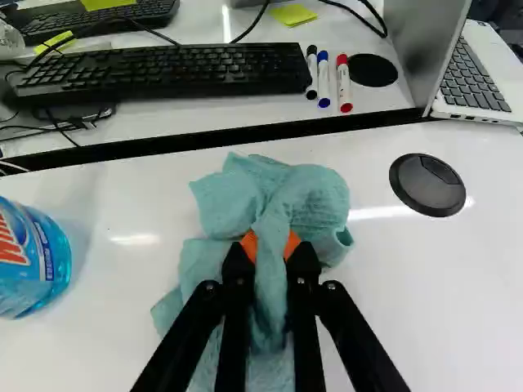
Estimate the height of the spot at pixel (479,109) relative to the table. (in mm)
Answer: 16 mm
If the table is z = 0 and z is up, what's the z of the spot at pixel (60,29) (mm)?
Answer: 26 mm
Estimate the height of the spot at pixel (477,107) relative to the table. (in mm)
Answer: 16 mm
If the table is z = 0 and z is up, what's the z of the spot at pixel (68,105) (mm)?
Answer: 16 mm
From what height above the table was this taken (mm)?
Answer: 209 mm
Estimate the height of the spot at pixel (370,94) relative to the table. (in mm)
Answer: 0 mm
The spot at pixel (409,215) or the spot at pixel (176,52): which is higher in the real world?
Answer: The spot at pixel (176,52)
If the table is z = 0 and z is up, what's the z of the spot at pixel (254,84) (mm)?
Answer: 24 mm
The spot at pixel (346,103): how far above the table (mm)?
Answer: 19 mm
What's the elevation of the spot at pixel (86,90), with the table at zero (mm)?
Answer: 33 mm
